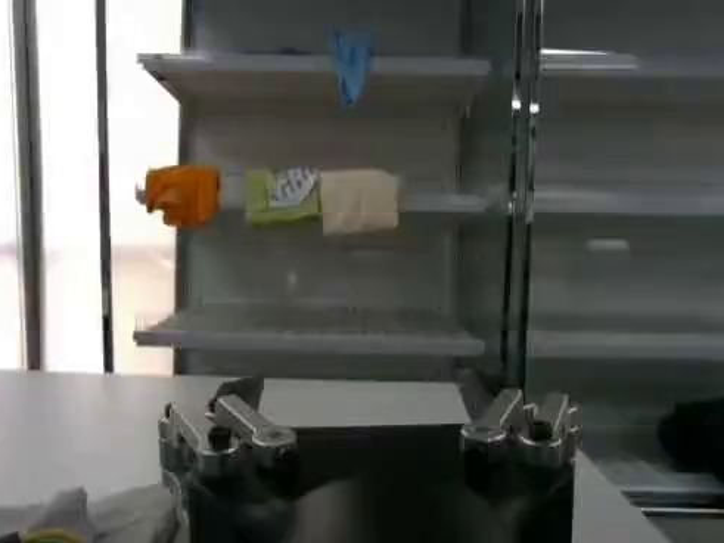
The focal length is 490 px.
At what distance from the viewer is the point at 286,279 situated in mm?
1596

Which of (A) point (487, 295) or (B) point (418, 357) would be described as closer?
(A) point (487, 295)

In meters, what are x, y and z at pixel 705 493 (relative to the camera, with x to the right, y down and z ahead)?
(0.776, 0.501, 1.098)

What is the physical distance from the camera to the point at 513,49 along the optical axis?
3.572ft

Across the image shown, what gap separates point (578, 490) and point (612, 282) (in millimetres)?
1361

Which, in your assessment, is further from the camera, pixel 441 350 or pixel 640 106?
pixel 640 106

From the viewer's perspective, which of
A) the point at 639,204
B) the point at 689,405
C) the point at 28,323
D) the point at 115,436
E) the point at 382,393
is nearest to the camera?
the point at 115,436

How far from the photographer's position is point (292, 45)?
1.591 m

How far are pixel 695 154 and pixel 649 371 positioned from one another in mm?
707

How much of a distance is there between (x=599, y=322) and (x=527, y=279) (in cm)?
53.7

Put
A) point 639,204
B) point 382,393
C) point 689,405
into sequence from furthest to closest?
point 689,405
point 639,204
point 382,393

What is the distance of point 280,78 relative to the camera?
4.190 feet

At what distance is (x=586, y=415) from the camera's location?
154.9 centimetres

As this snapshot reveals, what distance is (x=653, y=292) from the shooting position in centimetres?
160.4

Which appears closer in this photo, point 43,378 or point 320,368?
point 43,378

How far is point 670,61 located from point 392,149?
0.766 m

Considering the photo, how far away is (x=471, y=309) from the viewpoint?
1443 millimetres

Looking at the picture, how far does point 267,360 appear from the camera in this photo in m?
1.582

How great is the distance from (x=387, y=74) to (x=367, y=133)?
0.357m

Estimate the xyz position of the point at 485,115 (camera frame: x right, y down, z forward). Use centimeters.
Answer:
(32.7, -41.0, 130.4)

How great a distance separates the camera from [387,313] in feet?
5.019

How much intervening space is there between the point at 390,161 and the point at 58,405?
4.016 ft

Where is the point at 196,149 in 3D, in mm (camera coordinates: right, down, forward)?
(-542, -397, 1593)
